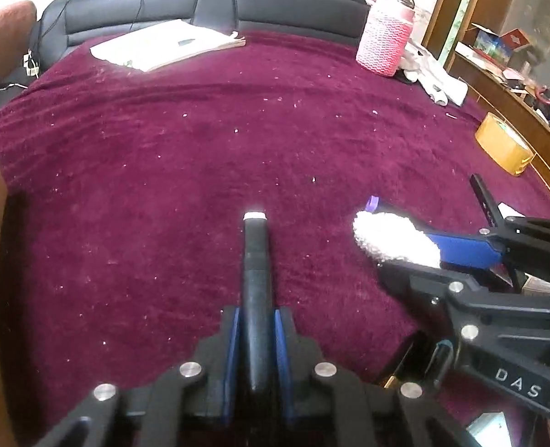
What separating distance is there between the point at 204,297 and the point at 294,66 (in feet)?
1.132

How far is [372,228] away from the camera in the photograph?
5.97 inches

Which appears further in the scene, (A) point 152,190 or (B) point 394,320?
(A) point 152,190

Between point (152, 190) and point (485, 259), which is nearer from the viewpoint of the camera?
point (485, 259)

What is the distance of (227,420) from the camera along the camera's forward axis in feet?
0.191

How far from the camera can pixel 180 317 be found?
12.0 centimetres

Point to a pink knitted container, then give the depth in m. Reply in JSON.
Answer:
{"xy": [385, 41], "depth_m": 0.375}

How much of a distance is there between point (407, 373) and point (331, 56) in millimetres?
481

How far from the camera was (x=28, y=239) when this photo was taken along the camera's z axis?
0.402 ft

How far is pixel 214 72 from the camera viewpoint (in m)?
0.296

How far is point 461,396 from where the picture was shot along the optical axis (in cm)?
11.4

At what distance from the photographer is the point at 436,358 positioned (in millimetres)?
118

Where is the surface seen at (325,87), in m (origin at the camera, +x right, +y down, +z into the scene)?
(0.064, -0.169, 0.318)

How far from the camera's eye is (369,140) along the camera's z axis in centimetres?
25.3

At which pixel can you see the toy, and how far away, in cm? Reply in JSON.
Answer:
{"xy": [394, 238], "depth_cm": 14.0}

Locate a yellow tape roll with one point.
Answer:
[505,144]

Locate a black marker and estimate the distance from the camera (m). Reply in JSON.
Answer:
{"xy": [255, 281], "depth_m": 0.129}

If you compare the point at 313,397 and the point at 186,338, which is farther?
the point at 186,338

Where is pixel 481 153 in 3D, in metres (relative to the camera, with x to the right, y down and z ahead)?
(0.317, -0.112, 0.334)

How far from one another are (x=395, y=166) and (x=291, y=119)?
0.103 m

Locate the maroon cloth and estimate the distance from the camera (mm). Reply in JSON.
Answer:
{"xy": [175, 153], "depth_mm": 190}

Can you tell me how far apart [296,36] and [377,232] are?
479mm
